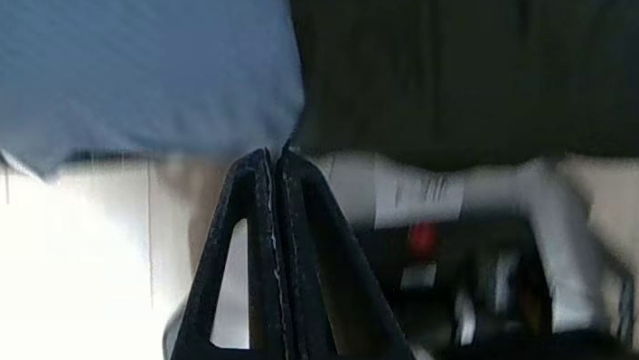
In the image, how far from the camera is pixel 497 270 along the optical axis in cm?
75.8

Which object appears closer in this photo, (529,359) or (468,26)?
(468,26)

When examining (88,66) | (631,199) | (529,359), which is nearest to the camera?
(88,66)

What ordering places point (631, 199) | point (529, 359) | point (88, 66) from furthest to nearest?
1. point (631, 199)
2. point (529, 359)
3. point (88, 66)

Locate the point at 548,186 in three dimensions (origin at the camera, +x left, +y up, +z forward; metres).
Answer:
(-0.257, -0.008, 0.725)

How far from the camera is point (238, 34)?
0.917ft

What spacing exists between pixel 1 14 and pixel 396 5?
182 mm

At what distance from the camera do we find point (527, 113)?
35.6 centimetres

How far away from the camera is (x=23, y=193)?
759 mm

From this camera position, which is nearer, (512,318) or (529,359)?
(529,359)

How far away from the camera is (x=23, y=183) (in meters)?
0.757

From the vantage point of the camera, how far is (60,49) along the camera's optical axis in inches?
10.30

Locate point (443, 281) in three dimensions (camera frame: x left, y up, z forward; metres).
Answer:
(-0.142, -0.121, 0.726)

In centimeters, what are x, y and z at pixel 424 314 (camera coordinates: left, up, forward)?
(-12.1, -16.1, 72.7)

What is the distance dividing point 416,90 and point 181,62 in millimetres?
126

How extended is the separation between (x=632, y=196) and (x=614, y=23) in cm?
84.9

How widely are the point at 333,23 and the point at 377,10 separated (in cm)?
2.1

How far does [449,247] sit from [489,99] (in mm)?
390

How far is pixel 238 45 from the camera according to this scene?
283mm

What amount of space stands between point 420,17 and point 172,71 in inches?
4.80

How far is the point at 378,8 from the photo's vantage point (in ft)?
0.933

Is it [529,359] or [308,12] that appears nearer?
[308,12]

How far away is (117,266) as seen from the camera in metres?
0.820
